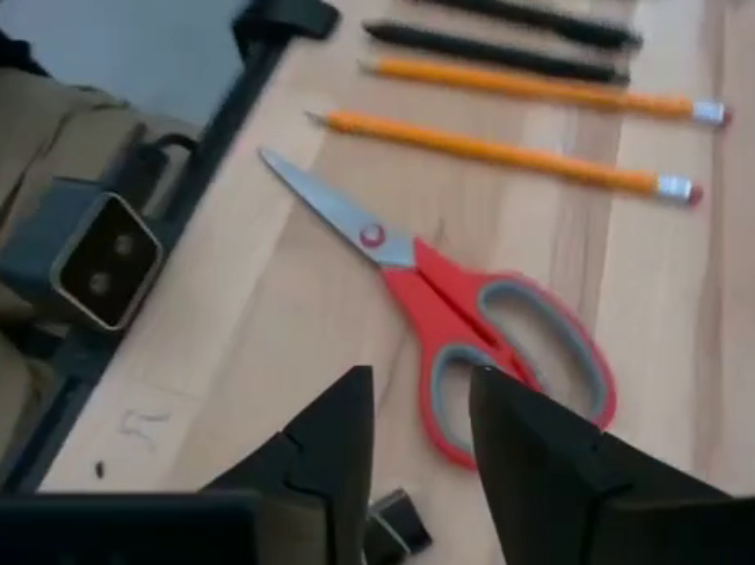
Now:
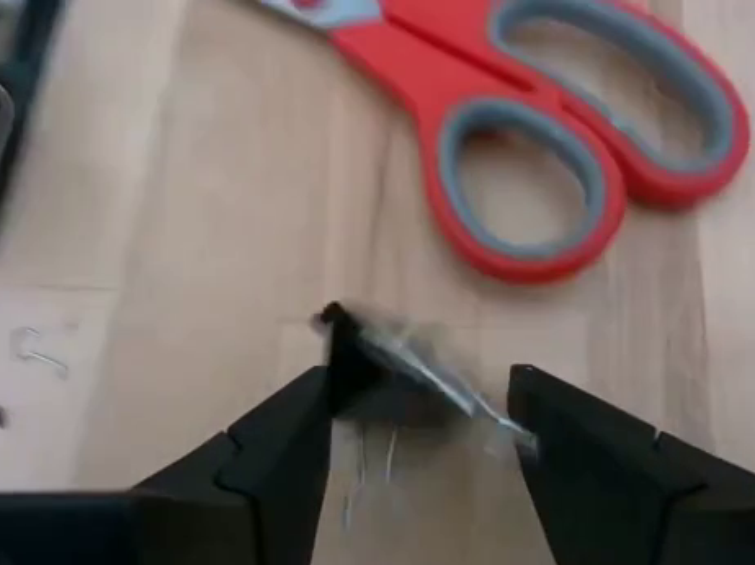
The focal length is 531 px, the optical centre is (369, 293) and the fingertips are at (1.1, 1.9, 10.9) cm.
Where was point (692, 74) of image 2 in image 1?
[589, 361]
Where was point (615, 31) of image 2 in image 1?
[550, 321]
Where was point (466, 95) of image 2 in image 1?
[455, 339]
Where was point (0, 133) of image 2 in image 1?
[151, 273]
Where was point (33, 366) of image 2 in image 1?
[131, 439]
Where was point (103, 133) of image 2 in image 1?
[216, 286]
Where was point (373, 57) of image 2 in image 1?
[403, 293]
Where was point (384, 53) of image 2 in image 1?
[411, 292]
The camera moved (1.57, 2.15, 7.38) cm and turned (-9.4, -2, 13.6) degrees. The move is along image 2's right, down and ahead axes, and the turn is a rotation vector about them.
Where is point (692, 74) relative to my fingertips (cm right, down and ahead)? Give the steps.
Same point in image 1: (589, 361)
Lens distortion: small
Without the rotation = (589, 361) rotated by (9.4, 2, -13.6) degrees = (611, 218)
Shift in y = 218 - 74 = 144 px
Pixels from centre = 218 - 293 = -75 px
Depth = (focal length * move down - pixels from centre * move ahead) / shift = (531 * 2.15 - (-75) * 7.38) / 144 = (1141.65 - (-553.5)) / 144 = 1695.15 / 144 = 11.8 cm
Right of the camera = (x - centre x) * depth / focal length = (692 - 369) * 11.8 / 531 = 7.2 cm
Down from the camera = (y - centre y) * depth / focal length = (74 - 293) * 11.8 / 531 = -4.9 cm
From the fingertips = (right, down, depth) - fingertips = (7.2, -4.9, 11.8) - (1.1, 1.9, 10.9) = (6.1, -6.8, 0.9) cm
Between the fingers? no
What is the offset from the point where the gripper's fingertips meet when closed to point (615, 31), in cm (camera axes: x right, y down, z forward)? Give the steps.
Same point in image 1: (550, 321)
Lens distortion: small
Without the rotation = (550, 321) rotated by (9.4, 2, -13.6) degrees = (564, 187)
Shift in y = 187 - 31 = 156 px
Pixels from centre = 187 - 293 = -106 px
Depth = (focal length * move down - pixels from centre * move ahead) / shift = (531 * 2.15 - (-106) * 7.38) / 156 = (1141.65 - (-782.28)) / 156 = 1923.93 / 156 = 12.3 cm
Right of the camera = (x - centre x) * depth / focal length = (615 - 369) * 12.3 / 531 = 5.7 cm
Down from the camera = (y - centre y) * depth / focal length = (31 - 293) * 12.3 / 531 = -6.1 cm
From the fingertips = (right, down, depth) - fingertips = (5.7, -6.1, 12.3) - (1.1, 1.9, 10.9) = (4.6, -8.0, 1.4) cm
Between the fingers? no
